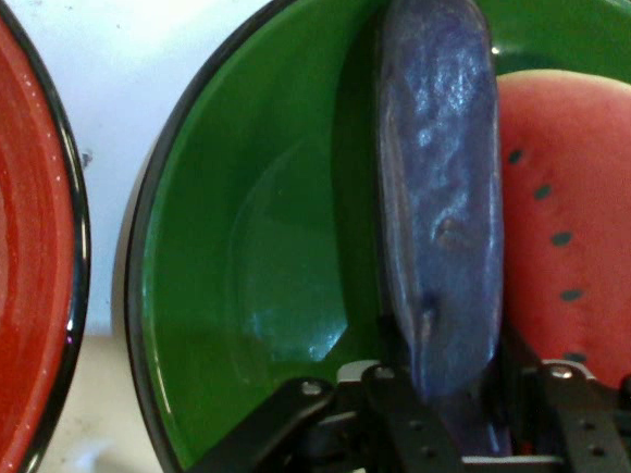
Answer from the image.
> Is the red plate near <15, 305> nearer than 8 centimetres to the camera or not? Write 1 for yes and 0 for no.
0
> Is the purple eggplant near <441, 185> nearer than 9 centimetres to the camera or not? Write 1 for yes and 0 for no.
0
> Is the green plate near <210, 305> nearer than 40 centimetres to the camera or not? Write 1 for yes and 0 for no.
1
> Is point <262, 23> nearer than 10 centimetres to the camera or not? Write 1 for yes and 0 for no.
0
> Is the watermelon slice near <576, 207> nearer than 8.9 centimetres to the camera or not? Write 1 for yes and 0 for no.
0
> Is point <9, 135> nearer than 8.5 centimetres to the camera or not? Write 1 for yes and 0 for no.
0
